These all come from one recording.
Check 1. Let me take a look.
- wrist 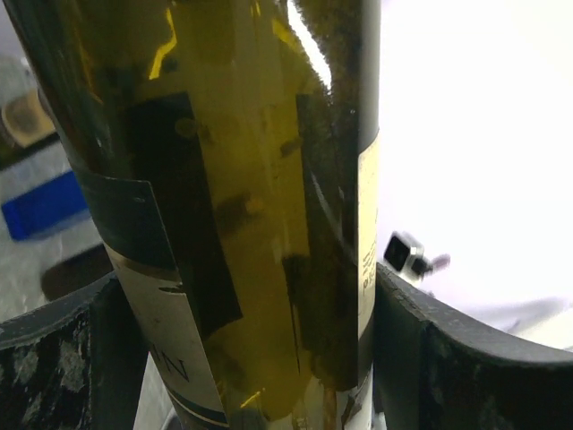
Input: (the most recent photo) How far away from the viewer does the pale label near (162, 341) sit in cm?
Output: 8.9 centimeters
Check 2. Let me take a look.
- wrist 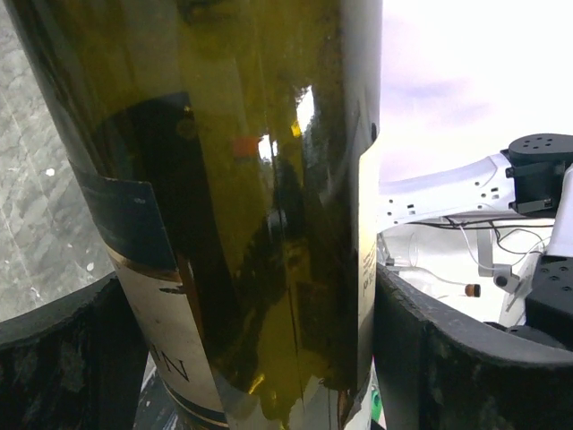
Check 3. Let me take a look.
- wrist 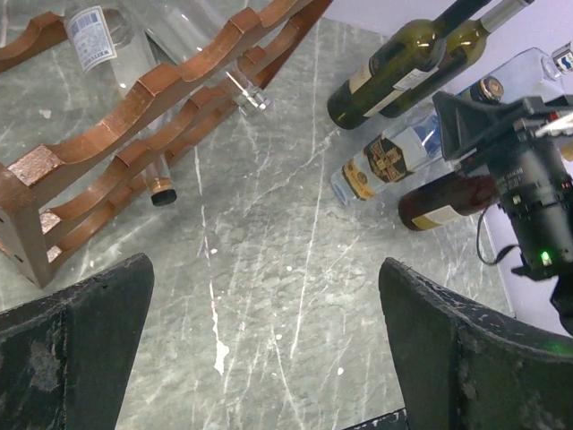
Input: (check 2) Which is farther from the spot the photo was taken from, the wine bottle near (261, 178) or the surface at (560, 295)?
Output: the surface at (560, 295)
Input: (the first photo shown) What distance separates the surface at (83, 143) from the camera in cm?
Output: 6.5 centimeters
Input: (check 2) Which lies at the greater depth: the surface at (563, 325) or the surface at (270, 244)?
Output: the surface at (563, 325)
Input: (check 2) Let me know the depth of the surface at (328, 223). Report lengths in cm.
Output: 7.6 centimeters
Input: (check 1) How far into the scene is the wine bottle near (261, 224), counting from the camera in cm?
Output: 7.2 centimeters
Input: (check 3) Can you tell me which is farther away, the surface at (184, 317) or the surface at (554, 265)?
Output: the surface at (184, 317)
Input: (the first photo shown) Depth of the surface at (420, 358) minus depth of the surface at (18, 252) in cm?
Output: -45.1 centimeters
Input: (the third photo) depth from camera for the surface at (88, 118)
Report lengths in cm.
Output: 47.5 centimeters
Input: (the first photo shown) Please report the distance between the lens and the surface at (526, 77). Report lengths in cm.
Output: 77.1 centimeters
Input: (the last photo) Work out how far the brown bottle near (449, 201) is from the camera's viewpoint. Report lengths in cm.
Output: 60.0 centimeters
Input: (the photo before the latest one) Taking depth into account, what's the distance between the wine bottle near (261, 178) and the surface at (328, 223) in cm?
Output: 1.8 centimeters
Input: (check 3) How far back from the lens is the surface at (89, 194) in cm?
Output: 32.4 centimeters
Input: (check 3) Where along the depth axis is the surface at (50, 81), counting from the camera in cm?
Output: 46.6 centimeters
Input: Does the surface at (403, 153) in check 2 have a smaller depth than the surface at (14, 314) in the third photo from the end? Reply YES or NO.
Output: NO
